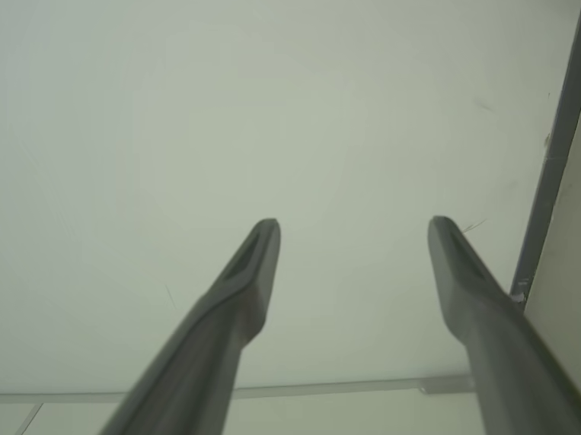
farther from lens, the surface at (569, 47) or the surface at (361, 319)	the surface at (361, 319)
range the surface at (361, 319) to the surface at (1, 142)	824mm
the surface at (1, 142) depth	733mm
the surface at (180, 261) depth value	856mm
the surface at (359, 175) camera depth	739mm
